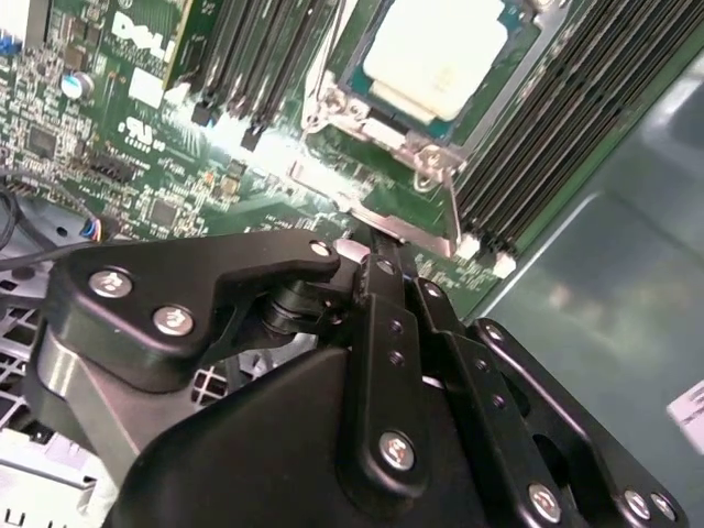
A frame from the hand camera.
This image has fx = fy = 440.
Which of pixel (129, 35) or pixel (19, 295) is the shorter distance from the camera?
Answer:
Pixel (129, 35)
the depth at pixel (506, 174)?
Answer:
19.3 cm
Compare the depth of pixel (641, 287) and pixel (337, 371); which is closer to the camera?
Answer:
Pixel (337, 371)
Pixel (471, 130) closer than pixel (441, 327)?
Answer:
No
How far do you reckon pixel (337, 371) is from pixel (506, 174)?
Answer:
14.5 cm
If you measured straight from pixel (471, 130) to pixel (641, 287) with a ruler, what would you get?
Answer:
8.9 cm
